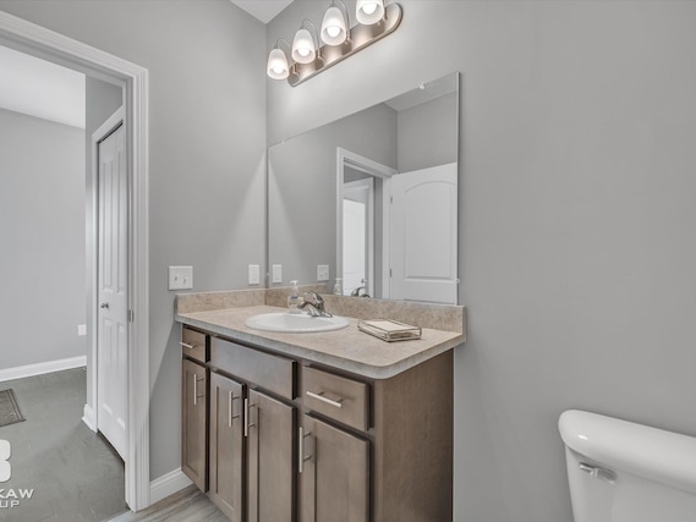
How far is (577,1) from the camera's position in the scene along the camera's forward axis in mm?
1093

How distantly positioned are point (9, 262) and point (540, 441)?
14.5 feet

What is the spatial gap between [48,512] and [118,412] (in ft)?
1.80

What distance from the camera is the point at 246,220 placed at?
2.04 metres

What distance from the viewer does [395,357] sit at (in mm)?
1007

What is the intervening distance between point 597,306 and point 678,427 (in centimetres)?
34

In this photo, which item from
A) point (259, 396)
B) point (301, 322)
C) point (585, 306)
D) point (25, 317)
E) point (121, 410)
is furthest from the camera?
point (25, 317)

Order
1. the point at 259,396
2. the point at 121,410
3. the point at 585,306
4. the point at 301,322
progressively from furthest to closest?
the point at 121,410
the point at 301,322
the point at 259,396
the point at 585,306

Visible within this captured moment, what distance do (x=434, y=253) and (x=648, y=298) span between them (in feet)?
2.13

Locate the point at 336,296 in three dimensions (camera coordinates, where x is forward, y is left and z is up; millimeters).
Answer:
(1782, 59, -179)

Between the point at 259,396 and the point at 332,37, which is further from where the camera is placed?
the point at 332,37

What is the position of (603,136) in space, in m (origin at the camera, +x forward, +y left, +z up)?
(1.05, -0.73, 0.36)

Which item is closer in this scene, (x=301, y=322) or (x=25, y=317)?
(x=301, y=322)

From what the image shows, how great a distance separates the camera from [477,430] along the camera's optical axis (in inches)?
50.9

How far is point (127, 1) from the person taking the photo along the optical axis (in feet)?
5.13

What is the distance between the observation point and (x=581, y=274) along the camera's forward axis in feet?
3.57

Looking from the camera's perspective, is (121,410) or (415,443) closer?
(415,443)

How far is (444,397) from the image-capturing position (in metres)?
1.29

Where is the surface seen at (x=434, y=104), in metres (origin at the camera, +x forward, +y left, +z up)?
(1.41, -0.34, 0.62)

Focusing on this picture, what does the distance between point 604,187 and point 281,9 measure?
1905 mm

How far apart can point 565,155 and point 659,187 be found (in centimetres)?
25

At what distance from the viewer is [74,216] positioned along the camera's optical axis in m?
3.66

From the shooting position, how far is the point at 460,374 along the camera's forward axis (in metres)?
1.34
